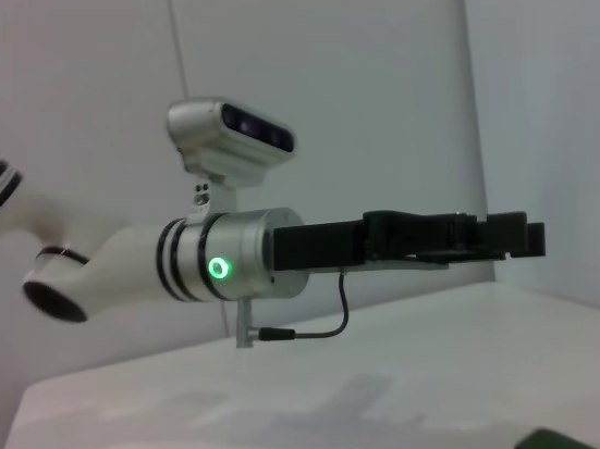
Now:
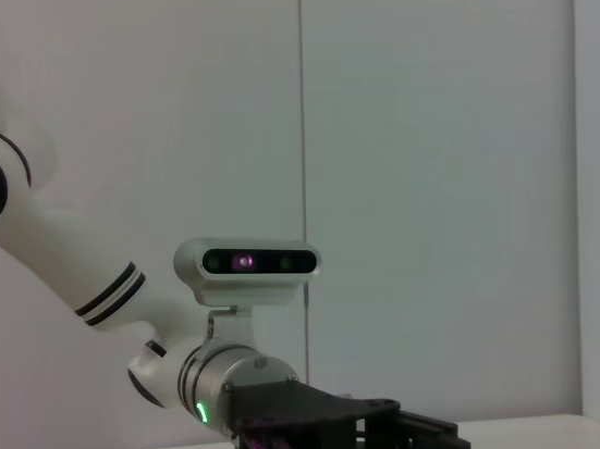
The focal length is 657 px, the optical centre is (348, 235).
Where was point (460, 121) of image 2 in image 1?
[338, 3]
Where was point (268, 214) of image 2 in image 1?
[142, 124]
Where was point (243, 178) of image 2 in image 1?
[106, 85]
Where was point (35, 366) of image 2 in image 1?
out of view
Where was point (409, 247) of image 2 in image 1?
[303, 145]
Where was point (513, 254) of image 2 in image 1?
[409, 142]
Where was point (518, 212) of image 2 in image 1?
[410, 97]
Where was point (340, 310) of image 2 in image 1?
hidden
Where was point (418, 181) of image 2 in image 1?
[303, 72]
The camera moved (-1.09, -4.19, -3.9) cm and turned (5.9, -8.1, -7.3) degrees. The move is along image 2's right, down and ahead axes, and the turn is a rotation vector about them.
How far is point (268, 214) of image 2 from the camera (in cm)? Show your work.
Match in image 1: (142, 124)
Lens distortion: small
With the camera's turn undone = (142, 124) rotated by (-5.9, 8.1, 7.3) degrees = (253, 177)
Disparity in y = 177 − 214 = -37 px
Pixels from centre = 177 − 235 = -58 px
Depth = (focal length × move down − pixels from centre × move ahead) / disparity = (657 × (-4.19) − (-58) × (-3.9)) / (-37) = (-2752.83 − 226.2) / (-37) = -2979.03 / (-37) = 80.5 cm
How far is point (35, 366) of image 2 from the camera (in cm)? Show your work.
Match in image 1: out of view, so can't triangulate
Depth by eye ≈ 75.9 cm
